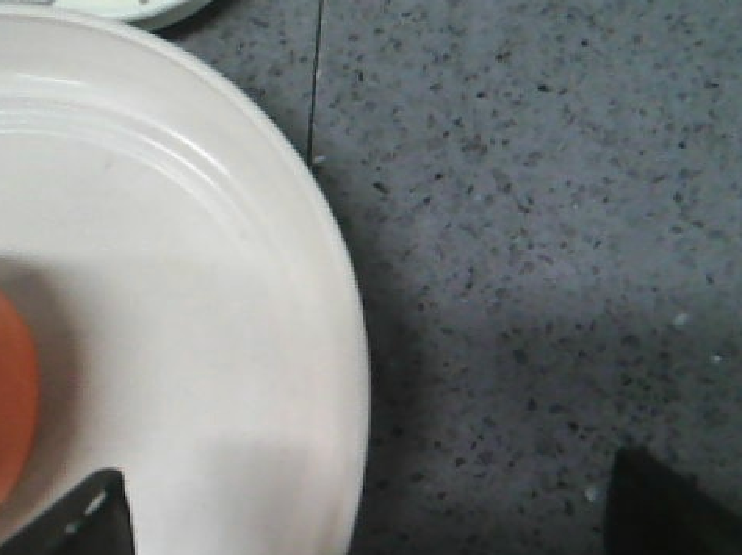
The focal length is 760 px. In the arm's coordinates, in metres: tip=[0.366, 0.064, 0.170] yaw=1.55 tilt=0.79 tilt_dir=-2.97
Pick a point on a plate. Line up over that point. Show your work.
Plate: at (213, 263)
Going straight down, the gripper lands at: (416, 545)
Offset right in the image: about -0.041 m
Offset up in the image: about 0.063 m
Image right, in the arm's axes = (cos(yaw), sin(yaw)) = (cos(1.55), sin(1.55)) = (0.021, 1.000)
Image up, in the arm's axes = (-sin(yaw), cos(yaw)) = (-1.000, 0.021)
Move = offset right * image right + offset up * image up = -0.041 * (0.021, 1.000) + 0.063 * (-1.000, 0.021) = (-0.064, -0.040) m
Goal = tip + move = (0.366, 0.064) + (-0.064, -0.040) = (0.302, 0.024) m
Length of the move = sqrt((-0.064)^2 + (-0.040)^2) = 0.075 m
Lined up before moving (within 0.02 m)? 0.075 >= 0.02, so no
